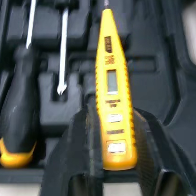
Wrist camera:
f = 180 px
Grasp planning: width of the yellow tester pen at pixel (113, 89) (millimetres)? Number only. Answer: 19
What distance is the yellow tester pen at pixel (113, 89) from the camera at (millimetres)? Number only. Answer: 101
